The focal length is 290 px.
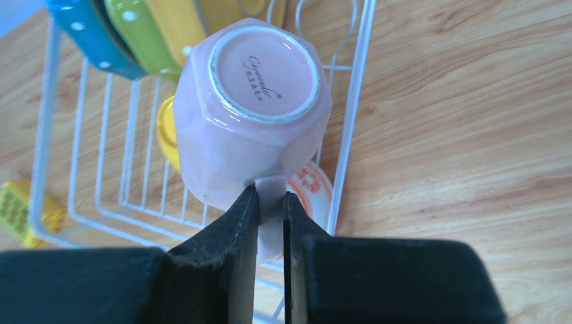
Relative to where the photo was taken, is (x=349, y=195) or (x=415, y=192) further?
(x=349, y=195)

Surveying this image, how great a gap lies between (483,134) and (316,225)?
0.794ft

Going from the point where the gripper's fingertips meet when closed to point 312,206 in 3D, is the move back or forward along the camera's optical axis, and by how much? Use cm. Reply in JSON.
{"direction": "forward", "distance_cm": 10.4}

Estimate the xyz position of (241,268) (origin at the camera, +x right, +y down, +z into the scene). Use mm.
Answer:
(-12, 31, 84)

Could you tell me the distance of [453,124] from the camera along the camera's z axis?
0.883 feet

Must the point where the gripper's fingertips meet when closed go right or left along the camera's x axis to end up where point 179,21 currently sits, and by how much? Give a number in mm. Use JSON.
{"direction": "left", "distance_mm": 56}

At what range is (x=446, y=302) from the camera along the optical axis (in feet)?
0.097

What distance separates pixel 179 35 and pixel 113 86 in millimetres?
292

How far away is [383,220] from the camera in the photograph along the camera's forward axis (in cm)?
29.0

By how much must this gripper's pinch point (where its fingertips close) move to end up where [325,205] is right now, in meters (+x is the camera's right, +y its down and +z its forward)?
(0.044, 0.023, 0.112)

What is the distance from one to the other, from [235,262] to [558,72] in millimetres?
316

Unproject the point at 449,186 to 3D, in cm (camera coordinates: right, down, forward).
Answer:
(15.7, 2.5, 27.0)

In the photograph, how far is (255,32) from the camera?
119mm

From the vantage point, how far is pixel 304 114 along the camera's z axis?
0.112m

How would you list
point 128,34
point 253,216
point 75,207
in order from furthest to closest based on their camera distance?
point 75,207 → point 128,34 → point 253,216

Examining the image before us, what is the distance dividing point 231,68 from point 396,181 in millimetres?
225

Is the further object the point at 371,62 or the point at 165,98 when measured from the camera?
the point at 165,98

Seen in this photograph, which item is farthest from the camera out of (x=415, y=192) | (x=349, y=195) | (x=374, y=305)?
(x=349, y=195)

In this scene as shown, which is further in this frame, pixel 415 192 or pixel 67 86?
pixel 67 86

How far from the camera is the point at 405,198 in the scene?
0.283 meters

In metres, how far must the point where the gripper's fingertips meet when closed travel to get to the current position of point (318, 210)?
0.116

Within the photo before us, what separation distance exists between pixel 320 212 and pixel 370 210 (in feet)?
0.219

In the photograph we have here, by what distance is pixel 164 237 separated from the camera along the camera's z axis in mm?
380

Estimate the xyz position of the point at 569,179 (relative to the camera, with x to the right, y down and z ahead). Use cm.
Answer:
(24.1, 1.6, 24.1)

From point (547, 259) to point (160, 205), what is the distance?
411mm

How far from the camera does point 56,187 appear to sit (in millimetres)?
450

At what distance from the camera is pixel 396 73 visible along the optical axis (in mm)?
286
